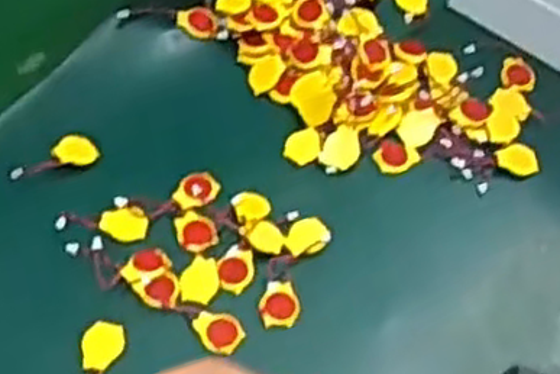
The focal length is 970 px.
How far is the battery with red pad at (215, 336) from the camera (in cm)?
48.3
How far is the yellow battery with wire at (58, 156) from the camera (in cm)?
52.1
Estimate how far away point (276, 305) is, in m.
0.488
